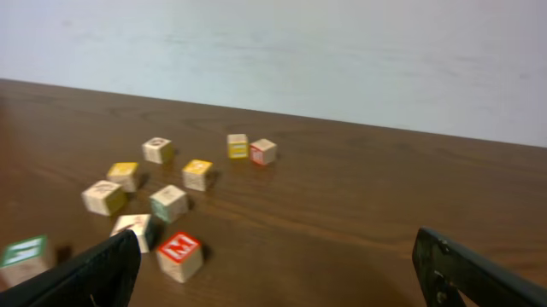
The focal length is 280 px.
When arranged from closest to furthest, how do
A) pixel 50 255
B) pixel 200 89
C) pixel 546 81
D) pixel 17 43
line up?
pixel 50 255 < pixel 546 81 < pixel 200 89 < pixel 17 43

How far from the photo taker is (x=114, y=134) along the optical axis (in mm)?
522

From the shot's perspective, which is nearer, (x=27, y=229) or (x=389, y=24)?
(x=27, y=229)

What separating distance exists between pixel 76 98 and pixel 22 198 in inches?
15.55

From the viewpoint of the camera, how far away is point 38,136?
1.663ft

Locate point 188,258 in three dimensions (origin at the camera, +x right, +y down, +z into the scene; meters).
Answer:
(-0.079, 0.102, 0.263)

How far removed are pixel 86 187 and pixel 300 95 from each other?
0.410m

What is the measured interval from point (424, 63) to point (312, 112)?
22.3 cm

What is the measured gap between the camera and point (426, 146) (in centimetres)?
51.9

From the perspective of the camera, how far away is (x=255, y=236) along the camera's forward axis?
12.59 inches

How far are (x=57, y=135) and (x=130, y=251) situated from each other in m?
0.553

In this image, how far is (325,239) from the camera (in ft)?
1.049

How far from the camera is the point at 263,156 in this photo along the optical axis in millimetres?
431

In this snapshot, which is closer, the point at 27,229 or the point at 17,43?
the point at 27,229

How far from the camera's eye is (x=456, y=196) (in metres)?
0.392

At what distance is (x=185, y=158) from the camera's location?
0.458 metres

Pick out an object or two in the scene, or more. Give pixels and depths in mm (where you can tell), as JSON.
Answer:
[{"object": "green-marked block", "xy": [167, 203], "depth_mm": 318}, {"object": "red-faced block", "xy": [179, 254], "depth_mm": 260}, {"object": "whitish block", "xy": [135, 226]}, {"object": "green-faced block", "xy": [25, 254], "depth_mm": 254}]

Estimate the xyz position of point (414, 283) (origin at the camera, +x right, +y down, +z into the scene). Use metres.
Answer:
(0.143, 0.131, 0.273)
